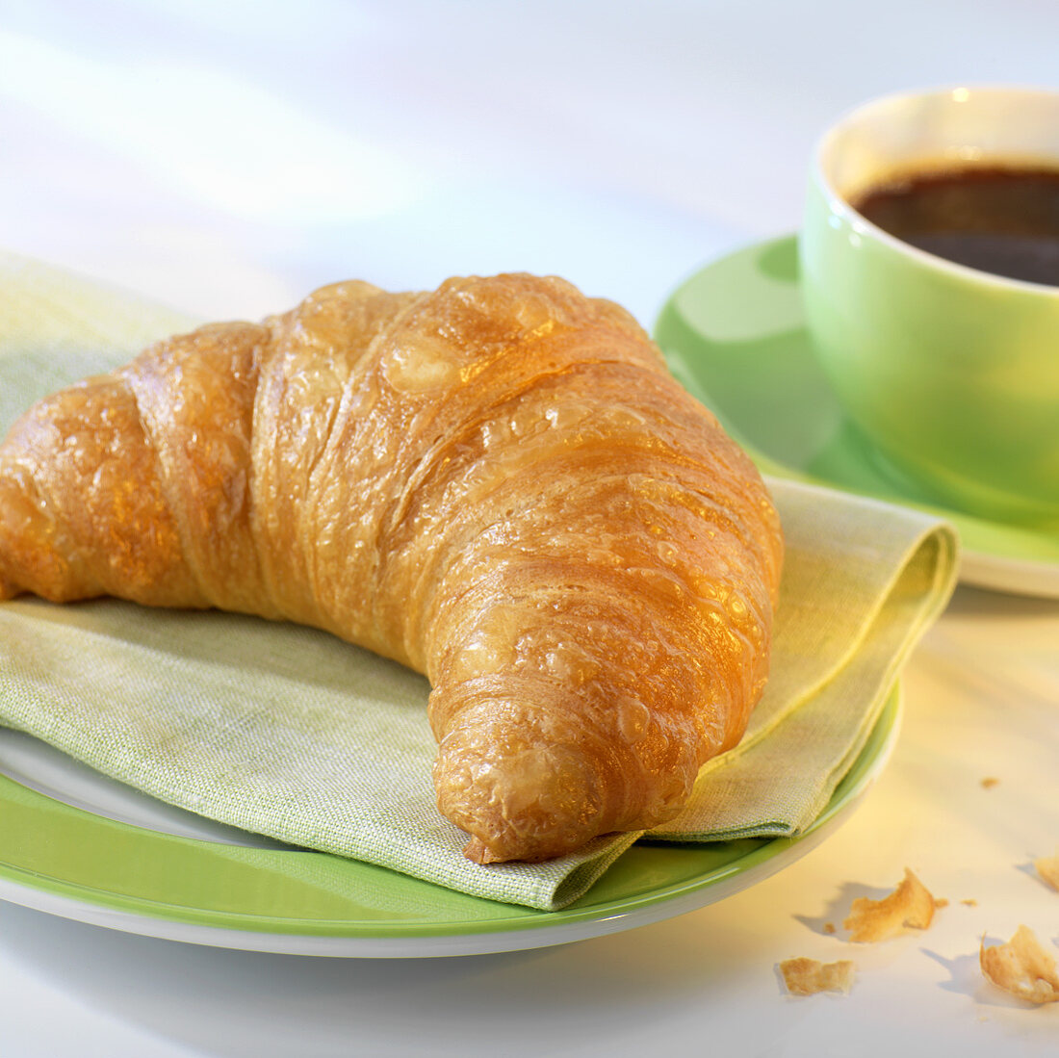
Operator: Estimate depth: the pastry crumb located at (891,912). A rough figure will do.
Robot: About 37 centimetres
